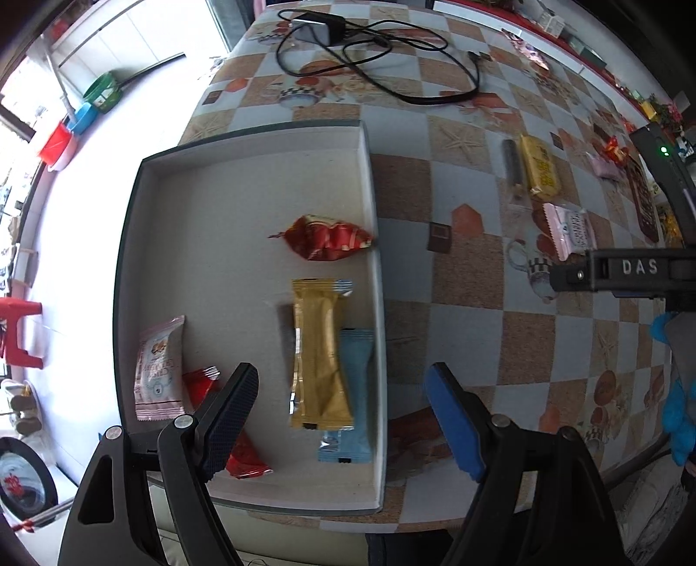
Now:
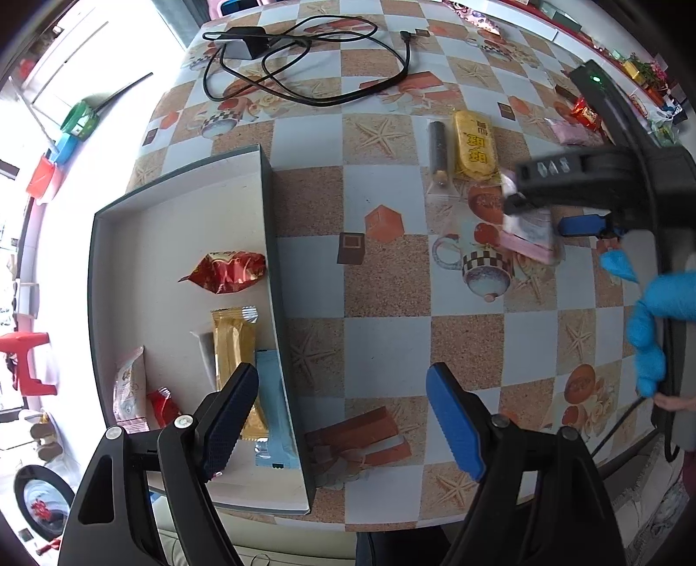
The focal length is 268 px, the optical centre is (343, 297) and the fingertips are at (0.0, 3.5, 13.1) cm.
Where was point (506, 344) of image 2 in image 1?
[556, 343]
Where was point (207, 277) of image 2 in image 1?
[302, 238]
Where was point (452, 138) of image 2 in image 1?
[521, 157]
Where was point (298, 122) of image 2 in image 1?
[385, 112]
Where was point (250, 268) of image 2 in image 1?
[360, 236]
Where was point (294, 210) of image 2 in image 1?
[383, 192]
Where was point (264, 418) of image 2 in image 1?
[350, 403]
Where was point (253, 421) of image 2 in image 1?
[334, 407]
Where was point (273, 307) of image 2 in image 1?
[376, 281]
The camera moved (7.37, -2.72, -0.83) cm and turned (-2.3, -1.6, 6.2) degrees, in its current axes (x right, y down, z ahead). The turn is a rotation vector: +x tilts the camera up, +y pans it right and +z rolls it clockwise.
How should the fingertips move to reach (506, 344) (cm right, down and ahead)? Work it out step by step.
In image 1: (556, 343)
Lens distortion: too large to triangulate
Depth ≈ 20.1 cm
Right of the camera ≈ 14.3 cm
Down from the camera ≈ 4.1 cm
From the fingertips = (right, down, depth) - fingertips = (14.3, 4.1, 20.1) - (0.0, 3.5, 13.1) = (14.3, 0.6, 7.0) cm
Between the fingers? no
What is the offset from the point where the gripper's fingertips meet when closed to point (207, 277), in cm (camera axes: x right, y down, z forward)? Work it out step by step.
In image 1: (302, 238)
Lens distortion: too large to triangulate
Depth ≈ 18.1 cm
Right of the camera ≈ -10.1 cm
Down from the camera ≈ -1.5 cm
From the fingertips = (right, down, depth) - fingertips = (-10.1, -1.5, 18.1) - (0.0, 3.5, 13.1) = (-10.1, -5.0, 5.0) cm
Between the fingers? no
